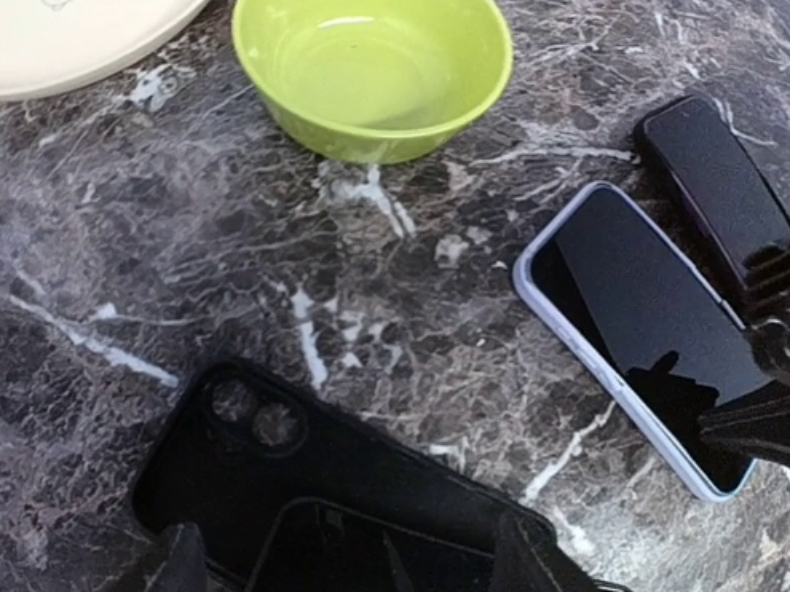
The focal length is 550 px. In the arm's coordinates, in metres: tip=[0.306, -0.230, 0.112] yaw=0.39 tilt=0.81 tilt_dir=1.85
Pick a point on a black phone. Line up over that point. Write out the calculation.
Black phone: pixel (259, 431)
Spot straight below the gripper: (320, 516)
Error right in the picture ≈ -0.022 m
Error up in the picture ≈ 0.031 m
Picture right, in the arm's axes = (cos(yaw), sin(yaw)) = (cos(0.39), sin(0.39)) = (0.925, 0.380)
Picture up, in the arm's axes = (-sin(yaw), cos(yaw)) = (-0.380, 0.925)
Move = error right × picture right + error up × picture up = -0.022 × (0.925, 0.380) + 0.031 × (-0.380, 0.925) = (-0.032, 0.020) m
New position = tip + move = (0.306, -0.230) + (-0.032, 0.020) = (0.274, -0.210) m
Length of the move = √((-0.032)² + 0.020²) = 0.038 m
Lined up before the move (within 0.02 m)? 0.038 ≥ 0.02, so no
